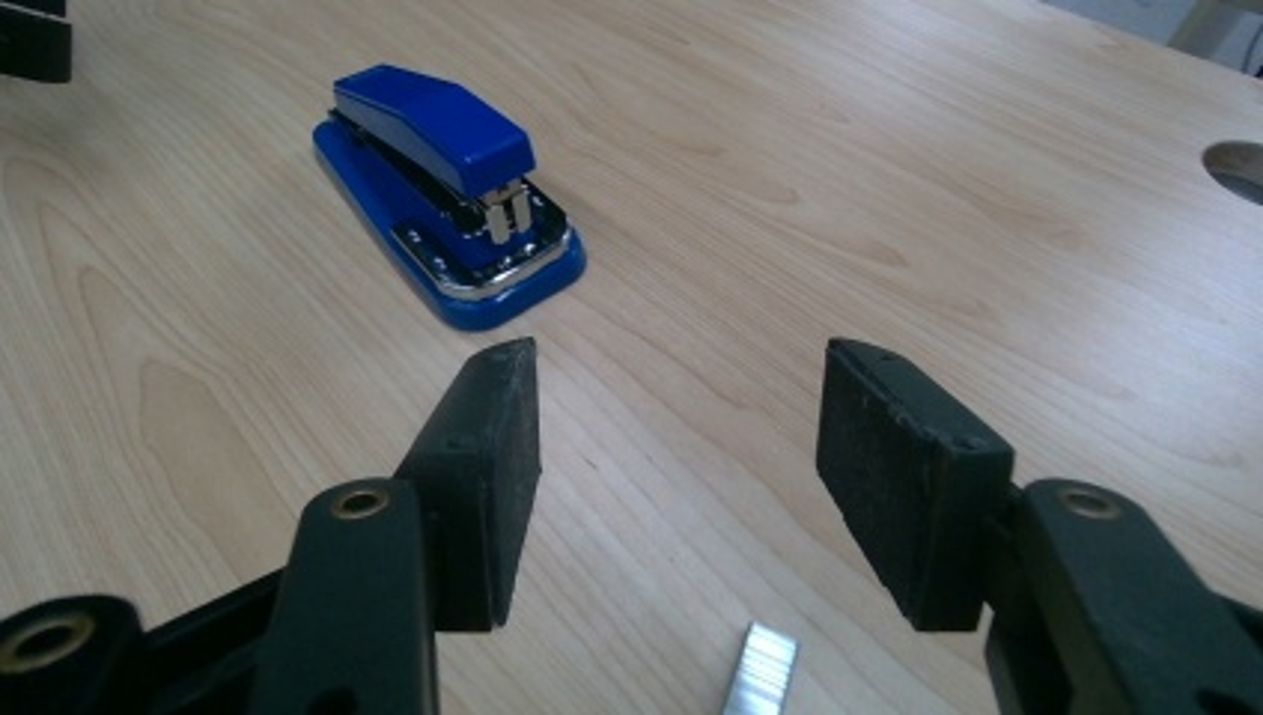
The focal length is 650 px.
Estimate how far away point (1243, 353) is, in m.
0.220
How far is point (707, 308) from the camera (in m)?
0.229
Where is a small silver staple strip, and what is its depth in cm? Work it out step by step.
Pixel: (770, 653)
Edge pixels: (736, 667), (788, 681)
Apparent span = sqrt((788 - 736)^2 + (681 - 667)^2) = 54 px
Real span: about 1.2 cm
Depth = focal length * real span / apparent span = 650 * 1.2 / 54 = 14.4 cm
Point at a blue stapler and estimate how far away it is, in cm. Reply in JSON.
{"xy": [427, 156], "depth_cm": 19.8}
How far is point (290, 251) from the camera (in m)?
0.244
